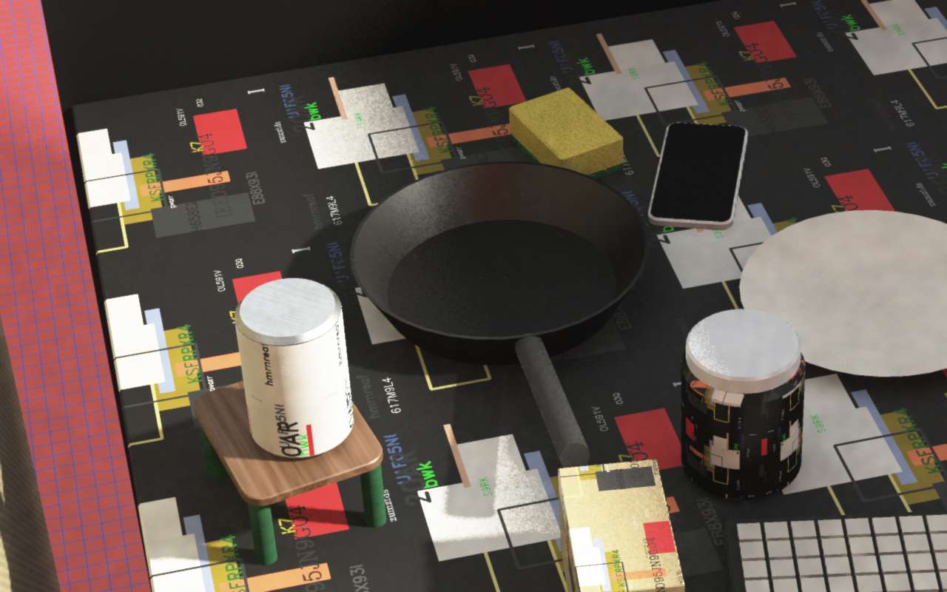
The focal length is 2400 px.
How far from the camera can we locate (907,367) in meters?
1.820

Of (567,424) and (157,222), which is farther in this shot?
(157,222)

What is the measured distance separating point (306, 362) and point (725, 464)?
311 mm

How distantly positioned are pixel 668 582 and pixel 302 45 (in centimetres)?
83.6

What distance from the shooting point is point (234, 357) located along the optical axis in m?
1.895

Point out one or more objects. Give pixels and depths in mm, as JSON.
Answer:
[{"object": "plate", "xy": [857, 290], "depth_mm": 1916}, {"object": "jar", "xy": [742, 404], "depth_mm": 1671}]

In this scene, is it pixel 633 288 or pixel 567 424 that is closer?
pixel 567 424

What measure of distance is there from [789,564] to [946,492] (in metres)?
0.151

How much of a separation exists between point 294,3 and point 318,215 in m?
0.253

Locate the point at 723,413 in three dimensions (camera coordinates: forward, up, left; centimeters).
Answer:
(168.0, -8.2, -17.6)

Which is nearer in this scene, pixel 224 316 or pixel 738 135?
pixel 224 316

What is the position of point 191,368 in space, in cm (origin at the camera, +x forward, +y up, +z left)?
(188.8, -5.7, 22.2)

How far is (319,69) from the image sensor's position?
2230 millimetres

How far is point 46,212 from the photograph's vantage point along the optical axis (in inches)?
138.74

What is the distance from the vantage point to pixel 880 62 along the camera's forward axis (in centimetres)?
218.9

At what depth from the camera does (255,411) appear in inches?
66.07

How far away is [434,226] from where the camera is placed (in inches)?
78.92

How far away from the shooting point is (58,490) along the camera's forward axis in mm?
3033
